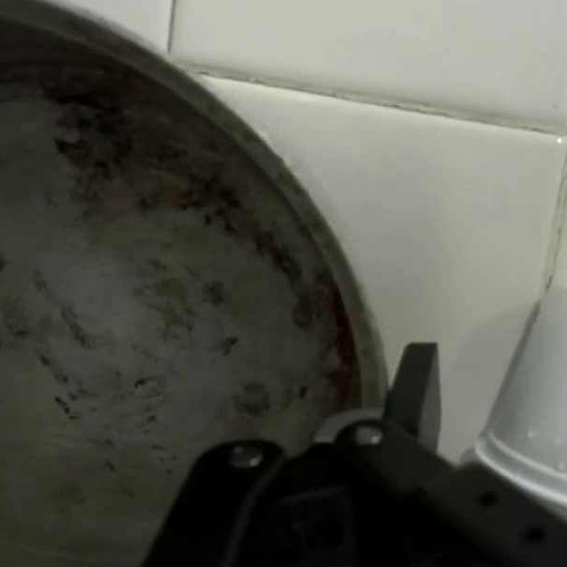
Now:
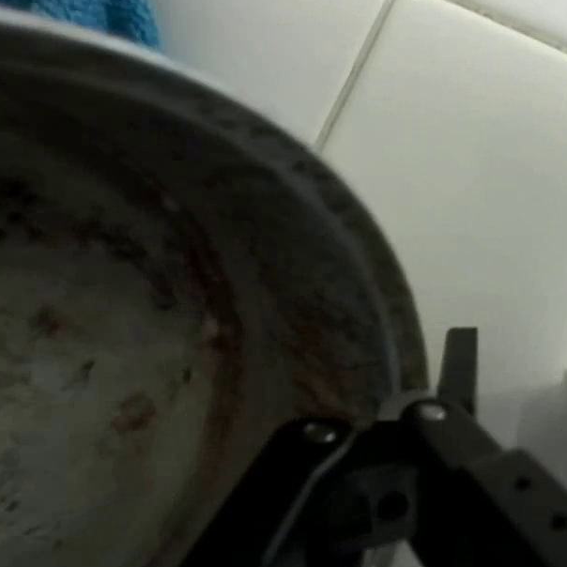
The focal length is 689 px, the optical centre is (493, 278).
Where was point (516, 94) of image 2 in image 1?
[309, 153]
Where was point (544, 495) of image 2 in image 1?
on the gripper
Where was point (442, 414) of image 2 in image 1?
on the gripper
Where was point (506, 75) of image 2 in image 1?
[294, 137]
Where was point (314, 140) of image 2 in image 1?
hidden
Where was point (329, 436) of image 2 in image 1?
on the gripper
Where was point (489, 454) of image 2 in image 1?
on the gripper
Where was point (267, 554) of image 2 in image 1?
on the gripper
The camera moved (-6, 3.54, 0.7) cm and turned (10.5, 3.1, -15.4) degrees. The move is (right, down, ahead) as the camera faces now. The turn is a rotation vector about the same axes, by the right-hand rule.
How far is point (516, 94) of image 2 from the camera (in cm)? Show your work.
Match in image 1: (309, 153)
Lens distortion: small
Without the rotation = (309, 153) rotated by (-10.5, -3.1, 15.4) degrees = (296, 230)
Shift in x = 296 - 516 = -220 px
Pixels from centre = 296 - 493 = -197 px
Depth = (focal length * move right - pixels from centre * move ahead) / shift = (689 * (-6) - (-197) * 0.7) / (-220) = (-4134 - (-137.9)) / (-220) = -3996.1 / (-220) = 18.2 cm
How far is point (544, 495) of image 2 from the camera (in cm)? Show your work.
Match in image 1: it moves with the camera, so can't triangulate
Depth by eye ~ 9.2 cm
